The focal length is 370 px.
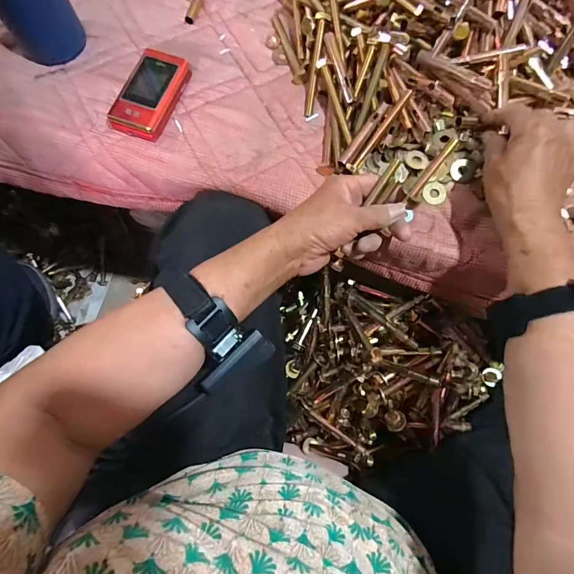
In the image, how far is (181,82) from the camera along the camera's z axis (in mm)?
418

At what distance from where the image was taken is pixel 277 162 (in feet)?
1.306

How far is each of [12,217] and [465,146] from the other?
0.889m

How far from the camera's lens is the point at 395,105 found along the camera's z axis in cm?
39.5

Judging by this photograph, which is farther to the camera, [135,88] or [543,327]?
[135,88]

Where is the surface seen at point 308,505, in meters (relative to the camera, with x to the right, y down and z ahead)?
(0.019, 0.185, 0.311)

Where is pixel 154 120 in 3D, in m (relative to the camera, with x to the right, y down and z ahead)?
(-0.144, -0.181, 0.398)

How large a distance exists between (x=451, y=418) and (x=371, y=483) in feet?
0.496

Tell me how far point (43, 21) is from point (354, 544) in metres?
0.602

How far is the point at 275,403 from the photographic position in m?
0.467

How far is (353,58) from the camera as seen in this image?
1.393 ft

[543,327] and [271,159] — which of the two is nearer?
[543,327]

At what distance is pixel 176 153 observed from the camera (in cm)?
40.3

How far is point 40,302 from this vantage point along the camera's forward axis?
75.3cm

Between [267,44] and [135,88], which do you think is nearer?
[135,88]

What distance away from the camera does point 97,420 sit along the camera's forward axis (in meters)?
0.264

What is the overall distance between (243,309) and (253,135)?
0.206 metres

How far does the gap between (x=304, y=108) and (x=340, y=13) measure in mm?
112

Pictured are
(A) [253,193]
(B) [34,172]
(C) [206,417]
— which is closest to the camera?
(C) [206,417]

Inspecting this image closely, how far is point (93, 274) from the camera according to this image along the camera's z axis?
0.854 metres

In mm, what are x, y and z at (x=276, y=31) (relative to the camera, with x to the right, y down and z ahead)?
(-13, -319, 457)

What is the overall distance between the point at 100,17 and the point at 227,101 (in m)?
0.204

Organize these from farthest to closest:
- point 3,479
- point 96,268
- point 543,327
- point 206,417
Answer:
1. point 96,268
2. point 206,417
3. point 543,327
4. point 3,479
